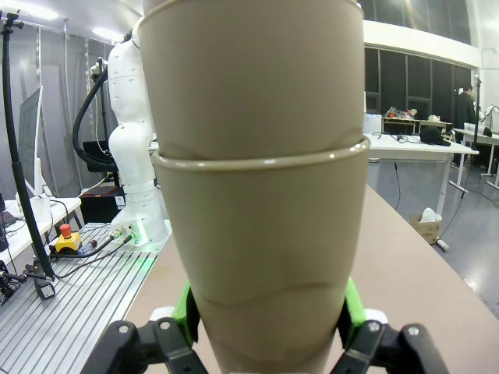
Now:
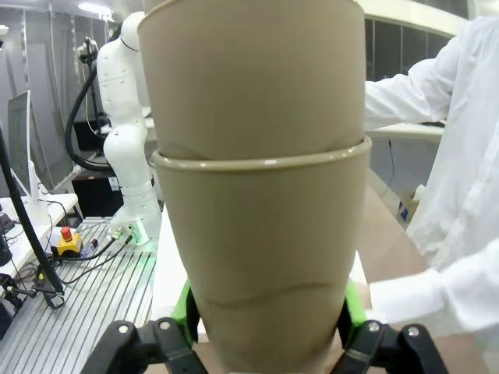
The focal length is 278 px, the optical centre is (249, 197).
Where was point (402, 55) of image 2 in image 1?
[407, 84]
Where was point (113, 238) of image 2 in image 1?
[112, 237]
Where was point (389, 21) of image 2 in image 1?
[394, 51]
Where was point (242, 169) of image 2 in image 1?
moved
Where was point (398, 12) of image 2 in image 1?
[403, 42]
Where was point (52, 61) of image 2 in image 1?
[65, 83]
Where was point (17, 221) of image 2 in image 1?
[19, 217]
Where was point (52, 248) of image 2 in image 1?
[50, 246]
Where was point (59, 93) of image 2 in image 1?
[71, 115]
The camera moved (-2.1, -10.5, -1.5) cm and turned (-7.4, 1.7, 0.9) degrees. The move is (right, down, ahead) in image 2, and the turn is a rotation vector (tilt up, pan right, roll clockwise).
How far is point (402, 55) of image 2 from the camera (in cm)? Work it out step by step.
Match in image 1: (407, 84)
Lens distortion: too large to triangulate
Estimated depth ≈ 522.1 cm
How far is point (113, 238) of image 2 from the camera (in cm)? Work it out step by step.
Match in image 1: (112, 237)
Lens distortion: too large to triangulate
Estimated depth ≈ 81.9 cm
